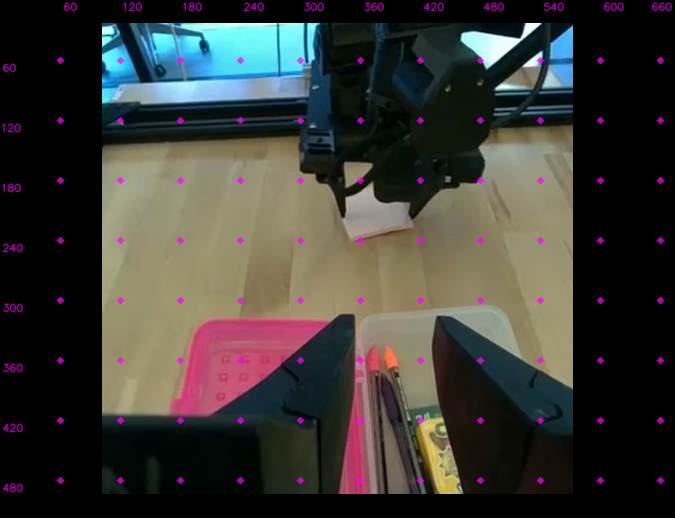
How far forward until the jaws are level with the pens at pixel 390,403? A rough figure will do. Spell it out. nineteen centimetres
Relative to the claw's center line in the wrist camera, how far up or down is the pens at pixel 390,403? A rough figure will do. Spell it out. down by seventeen centimetres
